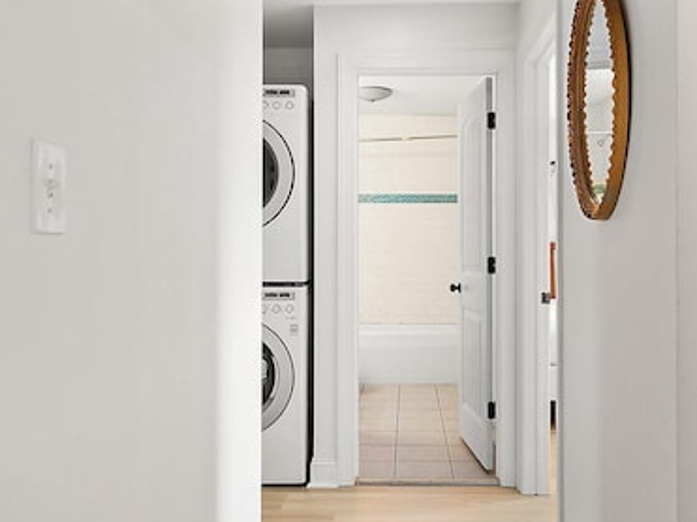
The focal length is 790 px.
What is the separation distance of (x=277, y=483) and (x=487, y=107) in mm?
2173

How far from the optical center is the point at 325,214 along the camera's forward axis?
396cm

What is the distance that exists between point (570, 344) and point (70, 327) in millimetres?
1913

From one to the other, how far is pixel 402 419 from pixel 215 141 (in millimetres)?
3815

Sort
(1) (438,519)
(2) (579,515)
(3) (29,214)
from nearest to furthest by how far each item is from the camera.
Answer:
(3) (29,214) → (2) (579,515) → (1) (438,519)

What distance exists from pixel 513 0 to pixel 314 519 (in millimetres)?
2607

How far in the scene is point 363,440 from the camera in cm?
497

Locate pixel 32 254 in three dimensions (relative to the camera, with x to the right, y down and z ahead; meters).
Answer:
(-0.41, -0.01, 1.07)

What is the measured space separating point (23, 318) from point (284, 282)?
2.93 metres

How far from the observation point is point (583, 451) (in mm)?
2489

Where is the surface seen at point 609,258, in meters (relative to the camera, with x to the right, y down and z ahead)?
(0.71, -0.01, 2.13)

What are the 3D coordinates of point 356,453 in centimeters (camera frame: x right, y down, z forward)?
(4, 97, 402)

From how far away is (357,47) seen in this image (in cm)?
394

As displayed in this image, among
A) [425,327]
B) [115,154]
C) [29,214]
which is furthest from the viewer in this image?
[425,327]

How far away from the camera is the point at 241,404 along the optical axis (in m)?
2.38

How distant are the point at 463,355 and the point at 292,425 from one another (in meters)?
1.24

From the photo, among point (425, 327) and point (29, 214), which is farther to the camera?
point (425, 327)

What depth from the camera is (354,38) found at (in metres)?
3.95

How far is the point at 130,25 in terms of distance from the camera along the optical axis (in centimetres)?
143

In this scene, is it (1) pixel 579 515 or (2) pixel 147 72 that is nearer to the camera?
(2) pixel 147 72

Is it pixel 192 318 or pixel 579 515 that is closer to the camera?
pixel 192 318

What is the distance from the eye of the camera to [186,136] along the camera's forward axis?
1.79 m

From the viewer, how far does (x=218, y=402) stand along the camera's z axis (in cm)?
209
